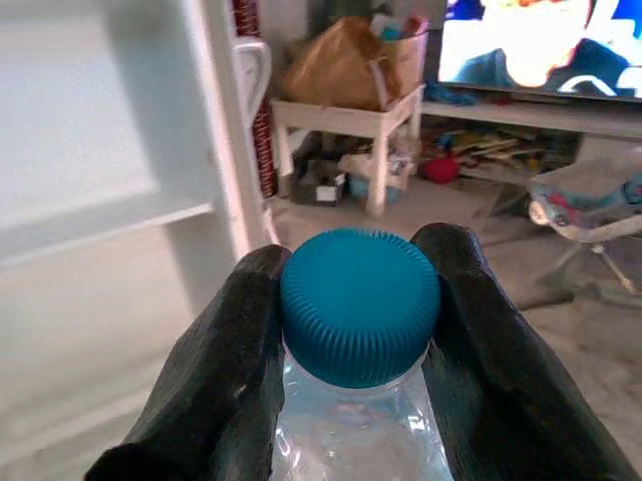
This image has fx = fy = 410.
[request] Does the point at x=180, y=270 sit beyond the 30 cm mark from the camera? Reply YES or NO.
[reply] YES
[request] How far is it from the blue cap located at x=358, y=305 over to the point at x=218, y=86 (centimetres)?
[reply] approx. 34.5 cm
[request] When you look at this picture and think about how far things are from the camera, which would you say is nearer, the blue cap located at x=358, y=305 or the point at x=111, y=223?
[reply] the blue cap located at x=358, y=305
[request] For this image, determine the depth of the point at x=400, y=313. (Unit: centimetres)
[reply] approx. 7.0 cm
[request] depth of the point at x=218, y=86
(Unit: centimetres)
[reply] approx. 36.6 cm
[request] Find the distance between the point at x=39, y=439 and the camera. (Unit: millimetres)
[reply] approx. 454 mm
